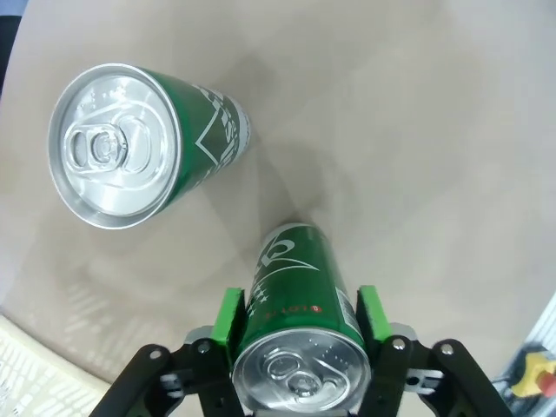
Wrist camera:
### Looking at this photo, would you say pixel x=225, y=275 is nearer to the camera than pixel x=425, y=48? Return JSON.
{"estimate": false}

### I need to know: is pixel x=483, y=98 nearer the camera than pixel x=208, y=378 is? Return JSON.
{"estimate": false}

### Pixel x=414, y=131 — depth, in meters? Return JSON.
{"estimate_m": 0.197}

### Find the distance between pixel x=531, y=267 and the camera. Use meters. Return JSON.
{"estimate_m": 0.219}

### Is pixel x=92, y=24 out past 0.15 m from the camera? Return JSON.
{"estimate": true}

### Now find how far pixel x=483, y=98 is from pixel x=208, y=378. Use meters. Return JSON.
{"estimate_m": 0.240}

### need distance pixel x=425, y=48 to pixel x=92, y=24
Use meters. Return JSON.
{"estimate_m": 0.252}

